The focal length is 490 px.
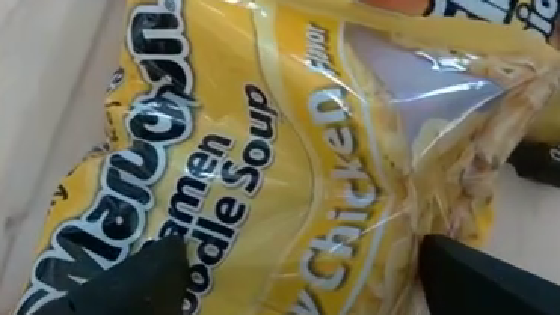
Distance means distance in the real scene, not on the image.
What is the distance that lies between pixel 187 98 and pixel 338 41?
0.032 m

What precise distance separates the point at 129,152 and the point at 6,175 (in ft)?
0.111

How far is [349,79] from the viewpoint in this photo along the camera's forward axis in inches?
3.78

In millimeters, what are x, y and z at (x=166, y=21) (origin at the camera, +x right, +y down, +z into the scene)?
(-23, -27, 96)

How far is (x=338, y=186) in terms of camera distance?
0.308 ft

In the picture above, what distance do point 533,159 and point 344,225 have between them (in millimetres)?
59

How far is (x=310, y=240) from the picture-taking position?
0.091 metres

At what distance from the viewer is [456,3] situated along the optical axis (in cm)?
11.0

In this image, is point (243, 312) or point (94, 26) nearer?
point (243, 312)

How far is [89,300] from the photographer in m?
0.071

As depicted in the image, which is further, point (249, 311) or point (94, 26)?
point (94, 26)

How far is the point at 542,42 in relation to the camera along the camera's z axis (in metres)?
0.109

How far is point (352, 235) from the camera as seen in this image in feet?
0.301

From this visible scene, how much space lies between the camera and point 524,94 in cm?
10.6

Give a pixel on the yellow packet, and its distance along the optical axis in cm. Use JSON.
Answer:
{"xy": [218, 199], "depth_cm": 9.3}

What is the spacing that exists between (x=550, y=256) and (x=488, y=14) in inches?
2.42

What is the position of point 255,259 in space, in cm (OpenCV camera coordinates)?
(-0.5, 1.9, 9.2)
